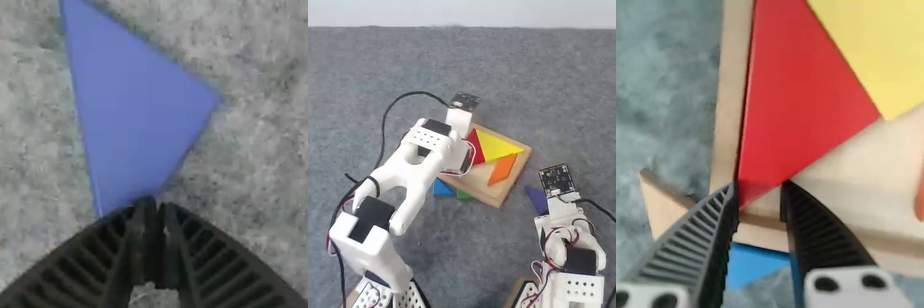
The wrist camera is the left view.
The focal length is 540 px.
The camera depth at pixel 136,243 is 11.3 centimetres.
The range from the camera to pixel 202,298 is 9.8 centimetres.
Pixel 52,163 appears at a camera distance of 13.4 centimetres.
The estimated distance from pixel 202,298 to pixel 52,163 is 5.4 centimetres.
Along the camera's viewing axis, pixel 201,70 is 13.9 centimetres out.
The camera is separated from pixel 237,76 by 14.0 centimetres.
